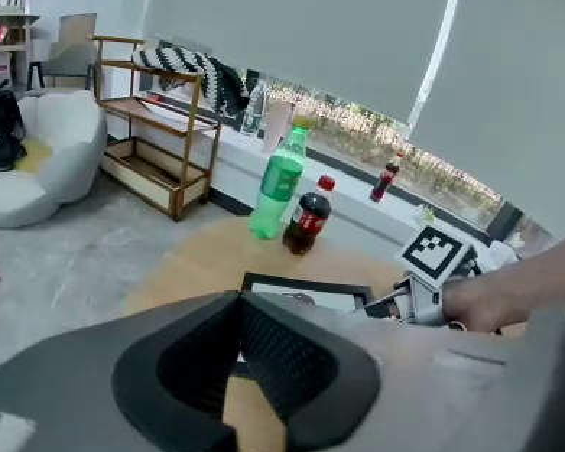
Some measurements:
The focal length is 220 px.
How far is the spot at pixel (67, 93) from me, looking through this camera?
Answer:
0.743 m.
Estimate how far the spot at pixel (396, 315) lies from the spot at pixel (148, 120) in the physical scene.
Answer:
1.025 m.
Given the spot at pixel (122, 33) and the spot at pixel (396, 315), return the one farther from the camera.
Answer:
The spot at pixel (122, 33).
Depth reading at the spot at pixel (341, 109)?
Answer:
1.070 m.
